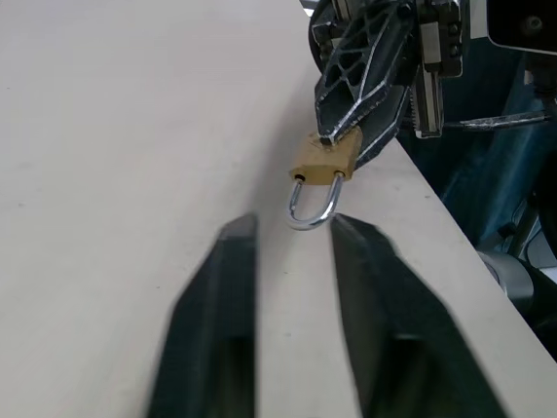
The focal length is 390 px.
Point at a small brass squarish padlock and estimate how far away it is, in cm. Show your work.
Position in the image: (321, 166)
Edges: (295, 163), (341, 184)
Apparent size = √((341 - 295)² + (184 - 163)²) = 51 px
Real size ≈ 1.7 cm
Depth = focal length × real size / apparent size = 390 × 1.7 / 51 = 13.0 cm
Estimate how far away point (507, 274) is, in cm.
38.4
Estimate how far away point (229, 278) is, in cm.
7.0
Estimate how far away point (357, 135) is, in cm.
13.5
